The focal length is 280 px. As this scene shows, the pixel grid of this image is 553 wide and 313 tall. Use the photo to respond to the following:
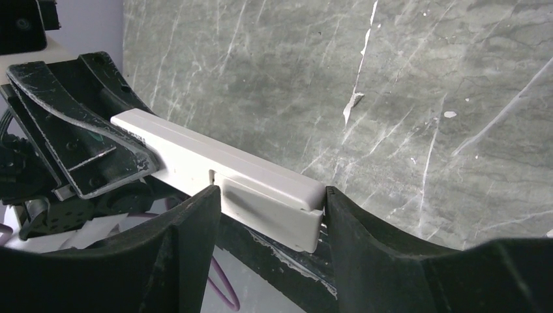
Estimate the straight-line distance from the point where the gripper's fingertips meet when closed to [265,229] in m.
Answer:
0.02

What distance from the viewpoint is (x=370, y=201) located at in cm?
27.3

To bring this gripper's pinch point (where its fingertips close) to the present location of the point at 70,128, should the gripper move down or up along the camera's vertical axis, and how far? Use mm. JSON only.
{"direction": "up", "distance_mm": 38}

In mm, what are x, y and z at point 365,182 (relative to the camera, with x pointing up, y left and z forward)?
(-27, -81, 274)

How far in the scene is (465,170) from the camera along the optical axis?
220 mm

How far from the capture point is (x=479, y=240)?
0.22 m

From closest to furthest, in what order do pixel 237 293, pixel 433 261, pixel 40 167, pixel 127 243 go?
pixel 433 261, pixel 127 243, pixel 40 167, pixel 237 293

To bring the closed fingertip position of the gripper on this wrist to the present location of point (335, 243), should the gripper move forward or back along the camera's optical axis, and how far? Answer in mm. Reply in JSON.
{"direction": "back", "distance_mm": 37}

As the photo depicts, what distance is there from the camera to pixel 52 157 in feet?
0.67

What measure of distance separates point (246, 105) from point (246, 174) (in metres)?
0.23

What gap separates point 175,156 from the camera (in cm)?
16.5

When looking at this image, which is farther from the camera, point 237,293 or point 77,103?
point 237,293

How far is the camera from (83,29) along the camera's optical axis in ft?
1.75

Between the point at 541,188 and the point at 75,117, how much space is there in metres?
0.32

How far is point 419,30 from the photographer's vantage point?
227 millimetres

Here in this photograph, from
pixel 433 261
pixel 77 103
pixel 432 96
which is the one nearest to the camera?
pixel 433 261

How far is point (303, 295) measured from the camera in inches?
13.20

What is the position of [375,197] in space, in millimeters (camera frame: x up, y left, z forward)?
(-41, -90, 269)

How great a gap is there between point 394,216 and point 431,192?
4.0 cm

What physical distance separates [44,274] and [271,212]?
0.10 metres

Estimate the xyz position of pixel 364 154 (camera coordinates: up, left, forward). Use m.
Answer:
(0.001, -0.080, 0.270)

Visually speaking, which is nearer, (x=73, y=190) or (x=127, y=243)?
(x=127, y=243)

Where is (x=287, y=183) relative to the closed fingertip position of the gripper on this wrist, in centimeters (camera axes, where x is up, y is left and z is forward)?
(0.5, -0.8, -1.1)

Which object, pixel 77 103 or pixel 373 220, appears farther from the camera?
pixel 77 103

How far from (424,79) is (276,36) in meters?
0.17

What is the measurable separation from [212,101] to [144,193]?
15.5 cm

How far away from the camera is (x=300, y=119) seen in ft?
1.02
